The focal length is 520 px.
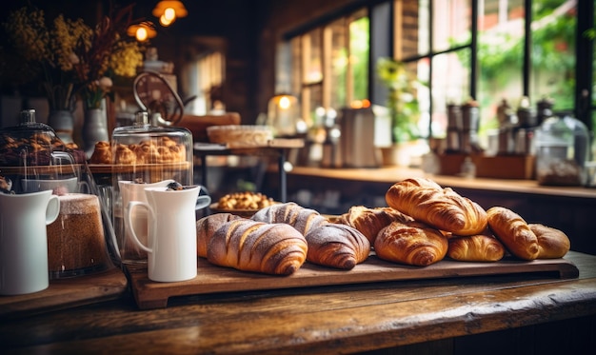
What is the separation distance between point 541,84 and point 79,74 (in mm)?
3773

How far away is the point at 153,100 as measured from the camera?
251cm

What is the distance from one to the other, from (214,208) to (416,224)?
3.11 feet

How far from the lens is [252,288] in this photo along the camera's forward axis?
1041mm

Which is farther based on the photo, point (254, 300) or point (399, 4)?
point (399, 4)

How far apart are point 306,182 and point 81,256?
3.77 meters

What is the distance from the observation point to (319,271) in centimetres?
110

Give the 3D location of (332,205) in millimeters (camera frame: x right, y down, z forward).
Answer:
(297, 236, 4418)

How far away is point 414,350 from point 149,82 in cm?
200

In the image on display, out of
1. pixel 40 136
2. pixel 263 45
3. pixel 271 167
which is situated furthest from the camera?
pixel 263 45

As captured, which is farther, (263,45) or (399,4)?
(263,45)

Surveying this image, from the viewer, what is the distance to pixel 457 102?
13.9 feet

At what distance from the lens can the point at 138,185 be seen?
3.78 feet

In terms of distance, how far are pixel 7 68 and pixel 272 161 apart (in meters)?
4.49

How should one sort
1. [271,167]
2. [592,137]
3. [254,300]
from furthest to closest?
[271,167] > [592,137] > [254,300]

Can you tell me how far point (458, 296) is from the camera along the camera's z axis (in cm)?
105

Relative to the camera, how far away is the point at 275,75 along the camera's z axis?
795 cm

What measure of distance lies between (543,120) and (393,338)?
2.85 metres

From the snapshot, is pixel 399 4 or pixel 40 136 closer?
pixel 40 136

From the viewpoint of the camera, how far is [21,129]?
1227mm

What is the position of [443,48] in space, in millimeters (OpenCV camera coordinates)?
(1324, -1181, 4707)

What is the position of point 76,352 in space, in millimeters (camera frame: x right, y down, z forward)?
(-334, 264, 779)

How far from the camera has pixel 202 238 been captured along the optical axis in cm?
122
